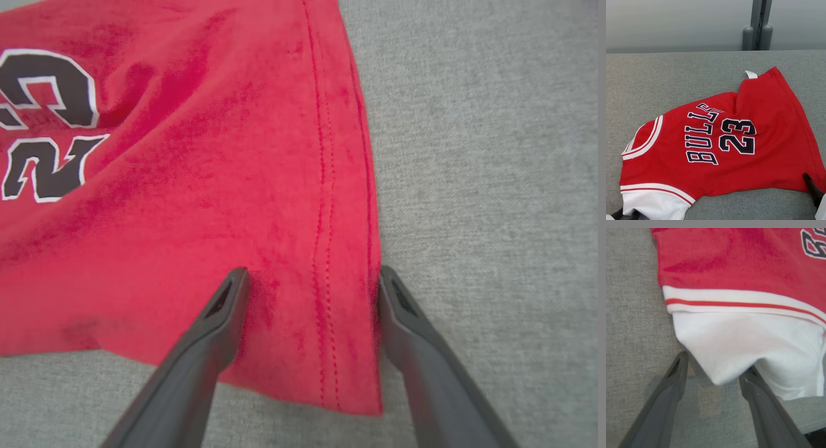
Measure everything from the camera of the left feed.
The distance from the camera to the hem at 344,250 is 4 inches.
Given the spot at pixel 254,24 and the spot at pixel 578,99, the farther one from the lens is the spot at pixel 254,24.
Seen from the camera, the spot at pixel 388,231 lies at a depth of 4 inches.
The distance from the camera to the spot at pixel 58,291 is 5 inches.
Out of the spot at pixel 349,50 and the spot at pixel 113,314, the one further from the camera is the spot at pixel 349,50.
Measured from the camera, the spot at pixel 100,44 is 7 inches away.
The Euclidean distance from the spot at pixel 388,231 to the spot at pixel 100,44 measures 7 inches.
